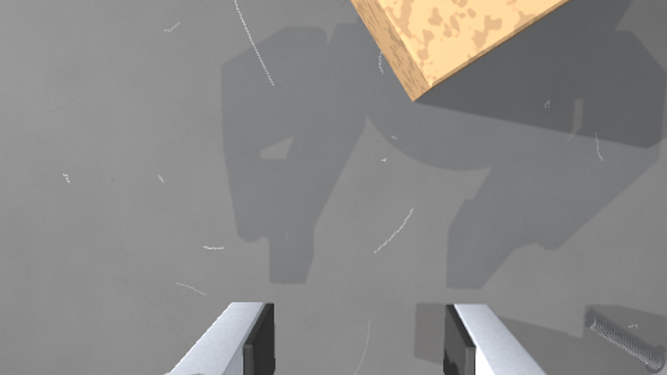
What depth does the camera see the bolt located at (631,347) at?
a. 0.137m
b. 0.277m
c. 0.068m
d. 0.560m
a
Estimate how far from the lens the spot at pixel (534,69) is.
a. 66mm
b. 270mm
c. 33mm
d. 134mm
d
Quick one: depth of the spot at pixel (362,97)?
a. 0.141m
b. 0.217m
a
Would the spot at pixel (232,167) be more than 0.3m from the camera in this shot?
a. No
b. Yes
a
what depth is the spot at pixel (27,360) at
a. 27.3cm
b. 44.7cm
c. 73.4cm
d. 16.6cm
d
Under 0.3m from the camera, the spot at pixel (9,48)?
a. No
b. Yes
b
